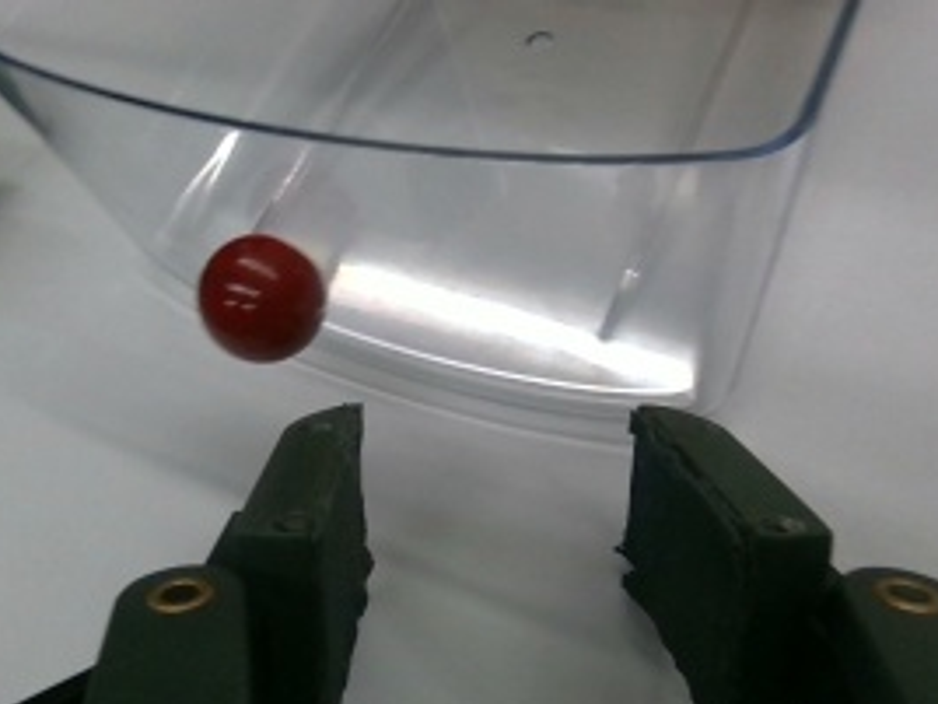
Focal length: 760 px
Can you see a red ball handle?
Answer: yes
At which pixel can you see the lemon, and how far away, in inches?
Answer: I can't answer that: there isn't a lemon in the photo.
